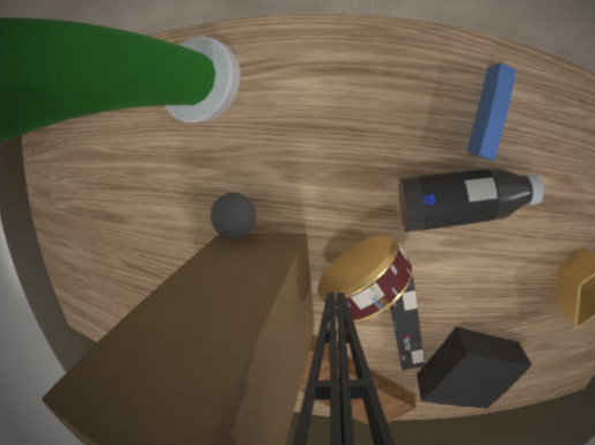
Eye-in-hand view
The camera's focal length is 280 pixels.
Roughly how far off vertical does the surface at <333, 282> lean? 0 deg
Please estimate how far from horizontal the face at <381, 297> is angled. 18 deg
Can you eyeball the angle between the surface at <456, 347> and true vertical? 0 deg
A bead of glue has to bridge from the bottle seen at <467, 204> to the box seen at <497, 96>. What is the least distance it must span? 0.008 metres
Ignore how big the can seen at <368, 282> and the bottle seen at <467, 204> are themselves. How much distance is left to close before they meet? 0.011 metres
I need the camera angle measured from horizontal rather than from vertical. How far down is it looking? 67 deg
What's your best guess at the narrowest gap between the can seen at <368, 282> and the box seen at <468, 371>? 0.135 metres
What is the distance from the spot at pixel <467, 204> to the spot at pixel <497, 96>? 0.100 metres
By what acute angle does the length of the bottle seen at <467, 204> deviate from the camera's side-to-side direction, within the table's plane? 10 deg
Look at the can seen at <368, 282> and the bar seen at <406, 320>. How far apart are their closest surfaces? 0.023 metres
